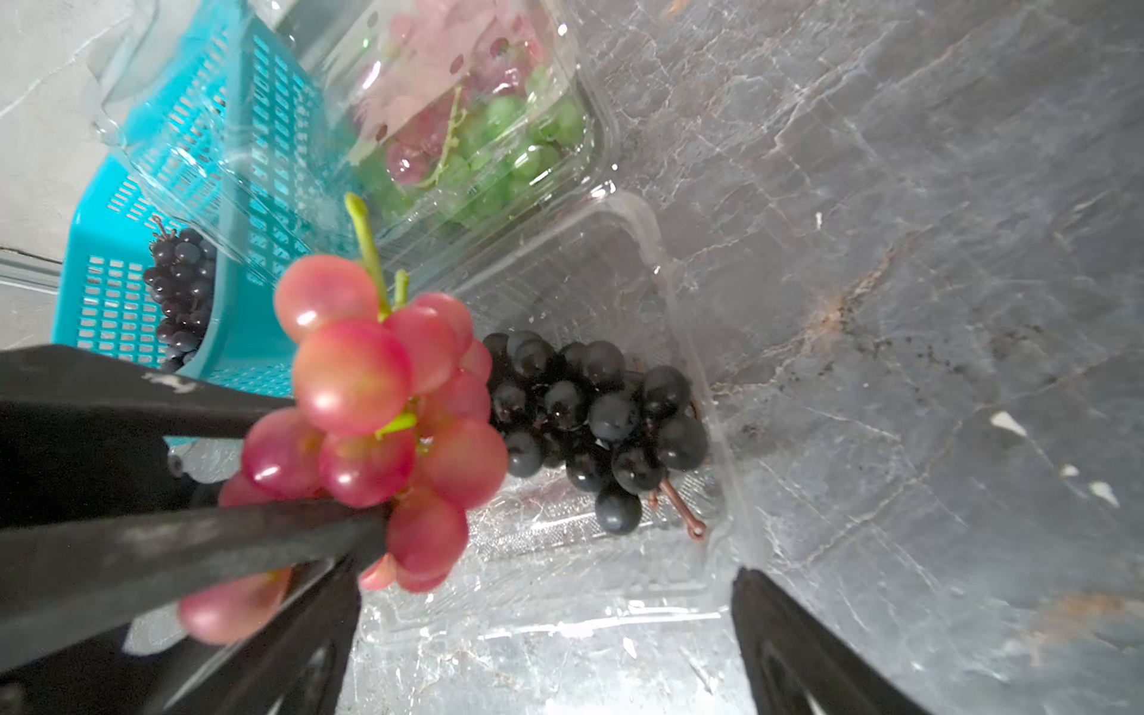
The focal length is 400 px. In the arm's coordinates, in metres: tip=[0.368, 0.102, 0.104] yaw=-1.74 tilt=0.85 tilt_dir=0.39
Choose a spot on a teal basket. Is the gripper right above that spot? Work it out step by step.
Teal basket: at (248, 155)
Where the gripper would land: (663, 529)
Offset right in the image: about -0.178 m
Offset up in the image: about 0.171 m
Image right, in the arm's axes = (cos(yaw), sin(yaw)) = (cos(-1.74), sin(-1.74)) = (-0.168, -0.986)
Image up, in the arm's axes = (-sin(yaw), cos(yaw)) = (0.986, -0.168)
Move = offset right * image right + offset up * image up = -0.178 * (-0.168, -0.986) + 0.171 * (0.986, -0.168) = (0.199, 0.147) m
New position = tip + move = (0.368, 0.102) + (0.199, 0.147) = (0.567, 0.249) m
Distance to move = sqrt(0.199^2 + 0.147^2) = 0.247 m
Lined up (within 0.02 m)? 0.247 >= 0.02, so no
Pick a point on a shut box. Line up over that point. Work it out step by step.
Shut box: at (605, 142)
Where the gripper would land: (663, 529)
Offset right in the image: about -0.019 m
Offset up in the image: about 0.184 m
Image right, in the arm's axes = (cos(yaw), sin(yaw)) = (cos(-1.74), sin(-1.74)) = (-0.168, -0.986)
Image up, in the arm's axes = (-sin(yaw), cos(yaw)) = (0.986, -0.168)
Move = offset right * image right + offset up * image up = -0.019 * (-0.168, -0.986) + 0.184 * (0.986, -0.168) = (0.185, -0.012) m
New position = tip + move = (0.368, 0.102) + (0.185, -0.012) = (0.553, 0.090) m
Distance to move = sqrt(0.185^2 + (-0.012)^2) = 0.185 m
Already lined up (within 0.02 m)? 0.185 >= 0.02, so no
